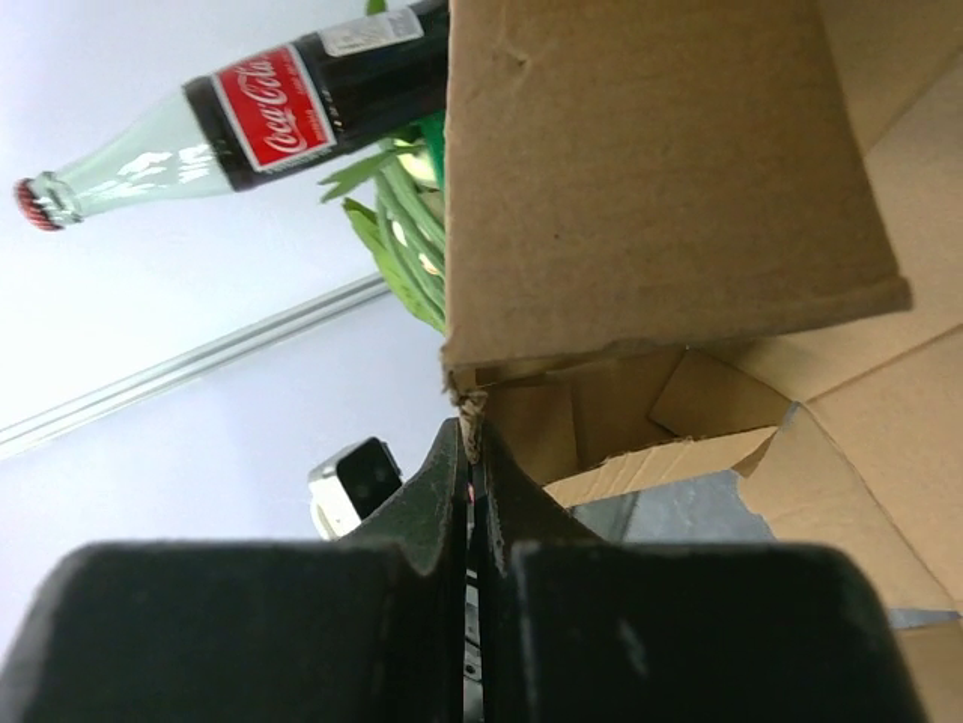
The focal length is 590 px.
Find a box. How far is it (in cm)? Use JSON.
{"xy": [686, 176], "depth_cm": 8.6}
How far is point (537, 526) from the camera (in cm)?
8.4
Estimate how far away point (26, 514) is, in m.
0.792
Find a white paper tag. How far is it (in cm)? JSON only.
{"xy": [396, 26], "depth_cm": 30.9}
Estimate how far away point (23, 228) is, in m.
0.574
